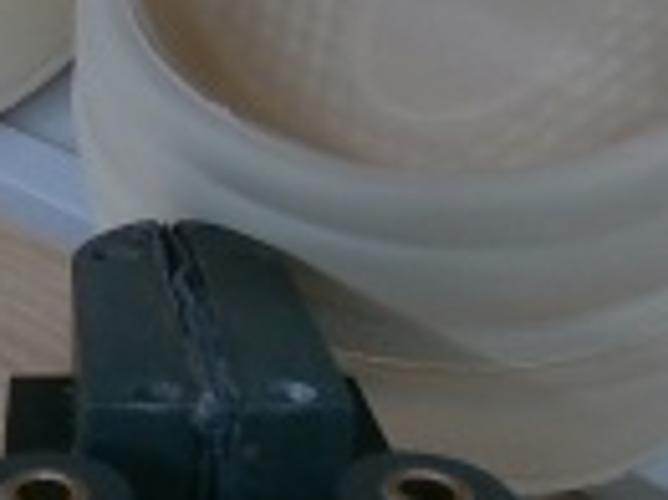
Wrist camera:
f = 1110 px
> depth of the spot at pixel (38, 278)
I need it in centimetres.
16.5
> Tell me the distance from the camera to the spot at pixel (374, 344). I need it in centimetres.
8.8
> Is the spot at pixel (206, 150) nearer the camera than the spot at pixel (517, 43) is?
yes
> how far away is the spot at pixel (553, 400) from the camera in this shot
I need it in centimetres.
11.0
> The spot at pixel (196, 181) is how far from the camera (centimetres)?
9.5
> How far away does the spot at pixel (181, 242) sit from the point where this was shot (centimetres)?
9.3
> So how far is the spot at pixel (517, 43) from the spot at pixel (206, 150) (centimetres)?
4.8
